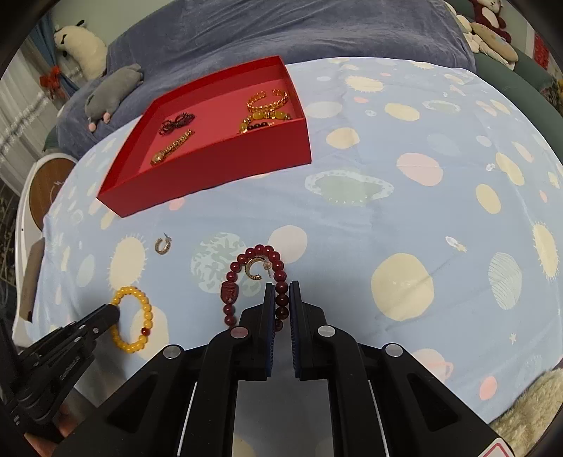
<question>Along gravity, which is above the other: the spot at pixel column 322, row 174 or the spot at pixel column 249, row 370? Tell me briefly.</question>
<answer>The one that's higher is the spot at pixel column 249, row 370.</answer>
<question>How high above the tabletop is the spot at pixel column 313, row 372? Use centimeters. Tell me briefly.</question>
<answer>The spot at pixel column 313, row 372 is 6.1 cm above the tabletop.</answer>
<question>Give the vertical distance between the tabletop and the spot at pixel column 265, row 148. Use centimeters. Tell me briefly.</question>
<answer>The spot at pixel column 265, row 148 is 3.0 cm above the tabletop.</answer>
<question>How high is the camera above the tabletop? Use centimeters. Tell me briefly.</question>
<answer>The camera is 14.1 cm above the tabletop.</answer>
